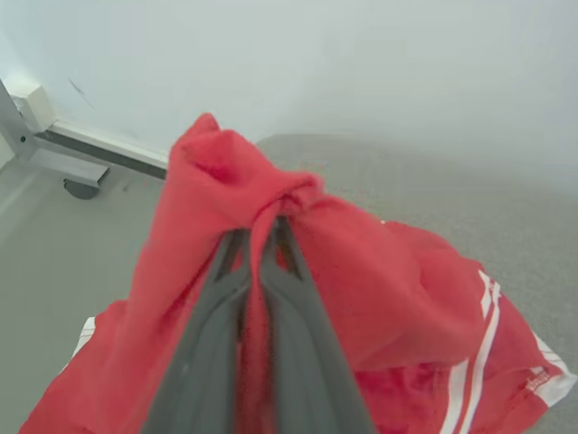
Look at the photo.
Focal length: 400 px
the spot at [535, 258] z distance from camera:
354 mm.
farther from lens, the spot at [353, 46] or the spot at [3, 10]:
The spot at [3, 10].
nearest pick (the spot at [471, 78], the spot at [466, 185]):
The spot at [471, 78].
